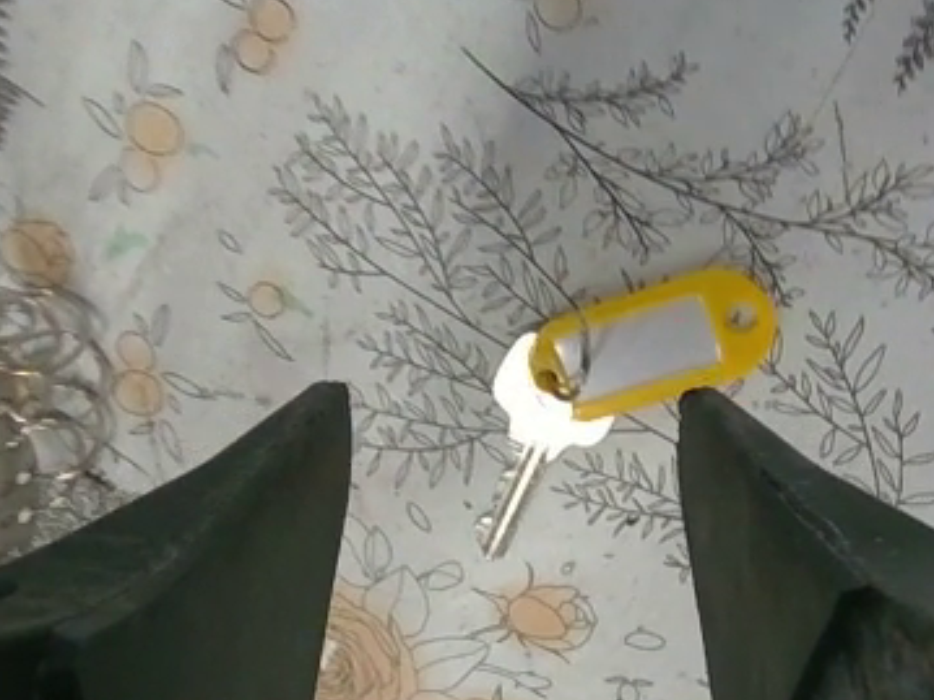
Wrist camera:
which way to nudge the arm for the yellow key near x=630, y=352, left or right right
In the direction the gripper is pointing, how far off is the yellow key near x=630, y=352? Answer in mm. 35 millimeters
